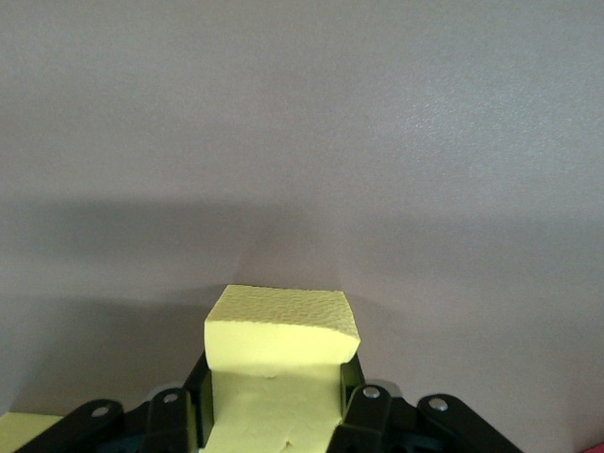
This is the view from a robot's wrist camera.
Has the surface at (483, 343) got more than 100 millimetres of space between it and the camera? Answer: Yes
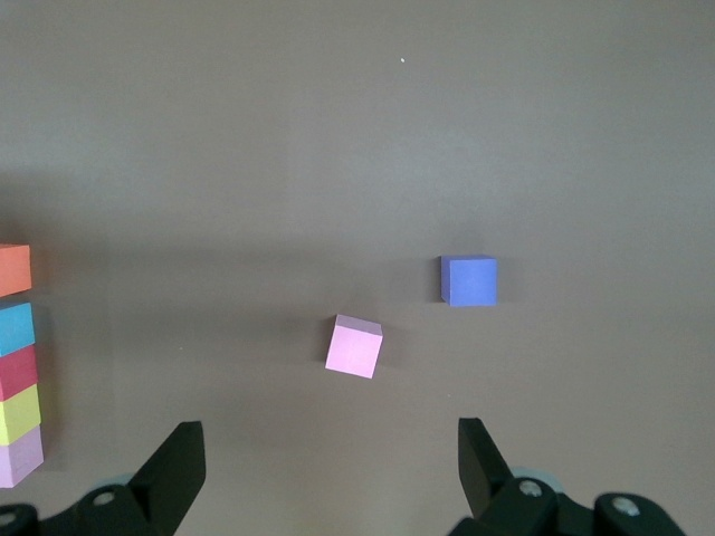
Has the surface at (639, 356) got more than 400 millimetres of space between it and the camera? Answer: Yes
